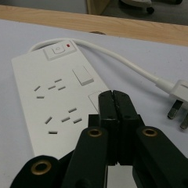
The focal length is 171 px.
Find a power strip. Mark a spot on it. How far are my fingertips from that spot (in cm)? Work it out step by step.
Where the fingertips would meet: at (111, 103), depth ≈ 11.2 cm
Power strip: at (53, 102), depth ≈ 16.5 cm
Forward = object depth − fingertip depth = 16.5 − 11.2 = 5.3 cm
Right of the fingertips ≈ -5.1 cm
Down from the fingertips ≈ 0.2 cm
Distance = √(forward² + right² + down²) = √(5.3² + (-5.1)² + 0.2²) = 7.4 cm
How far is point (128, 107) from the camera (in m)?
0.086
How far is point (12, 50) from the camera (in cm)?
27.0
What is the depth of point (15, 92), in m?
0.211
